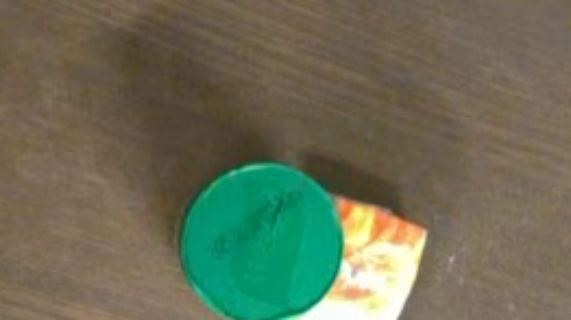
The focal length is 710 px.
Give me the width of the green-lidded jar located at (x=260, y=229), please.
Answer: 0.065 metres
